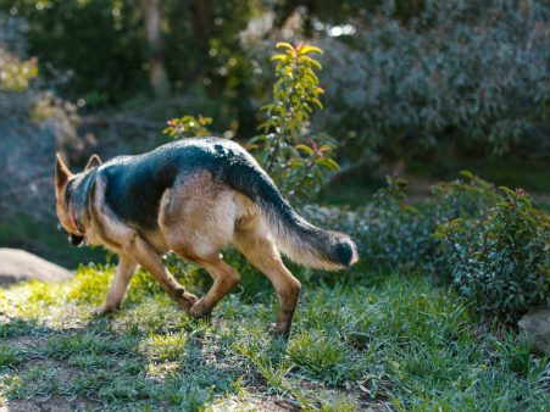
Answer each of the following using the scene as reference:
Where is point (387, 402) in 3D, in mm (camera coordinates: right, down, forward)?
(673, 1182, 4206)

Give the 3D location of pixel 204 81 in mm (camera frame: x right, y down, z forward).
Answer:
(-2062, -3642, 20282)

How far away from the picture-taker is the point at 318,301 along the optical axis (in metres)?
5.74

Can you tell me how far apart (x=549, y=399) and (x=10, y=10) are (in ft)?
58.7

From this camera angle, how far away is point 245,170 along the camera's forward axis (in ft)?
15.9

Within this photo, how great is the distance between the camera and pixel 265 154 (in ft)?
22.4

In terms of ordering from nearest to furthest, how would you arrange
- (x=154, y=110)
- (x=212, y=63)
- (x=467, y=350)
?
(x=467, y=350), (x=154, y=110), (x=212, y=63)

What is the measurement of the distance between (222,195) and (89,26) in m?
15.7

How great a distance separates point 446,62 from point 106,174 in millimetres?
6683

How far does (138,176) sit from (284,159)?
6.34 feet

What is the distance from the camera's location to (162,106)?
54.0 feet

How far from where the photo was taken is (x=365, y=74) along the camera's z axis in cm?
1131

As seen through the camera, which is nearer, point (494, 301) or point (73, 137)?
point (494, 301)

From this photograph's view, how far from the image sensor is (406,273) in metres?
7.10

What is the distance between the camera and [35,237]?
13.1m

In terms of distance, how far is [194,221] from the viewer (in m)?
4.94

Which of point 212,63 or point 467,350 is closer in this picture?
point 467,350

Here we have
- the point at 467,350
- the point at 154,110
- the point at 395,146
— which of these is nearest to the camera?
the point at 467,350

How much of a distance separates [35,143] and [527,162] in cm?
938

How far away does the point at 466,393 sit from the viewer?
13.5 feet

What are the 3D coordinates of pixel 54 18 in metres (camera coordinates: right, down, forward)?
(-6.05, -5.13, 18.96)

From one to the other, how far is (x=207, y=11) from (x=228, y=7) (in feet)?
1.92

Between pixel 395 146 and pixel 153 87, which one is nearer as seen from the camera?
pixel 395 146
